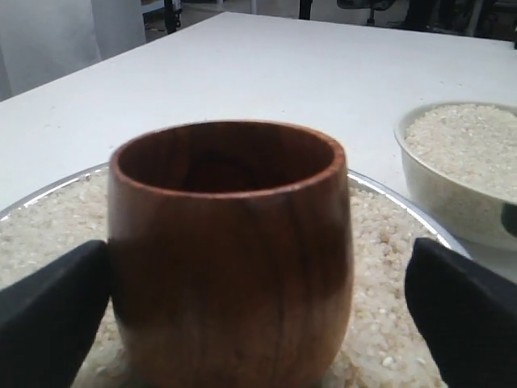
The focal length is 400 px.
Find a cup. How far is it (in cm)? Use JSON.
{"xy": [230, 250], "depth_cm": 9.0}
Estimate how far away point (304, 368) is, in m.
0.107
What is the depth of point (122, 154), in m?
0.114
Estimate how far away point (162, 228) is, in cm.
9.1
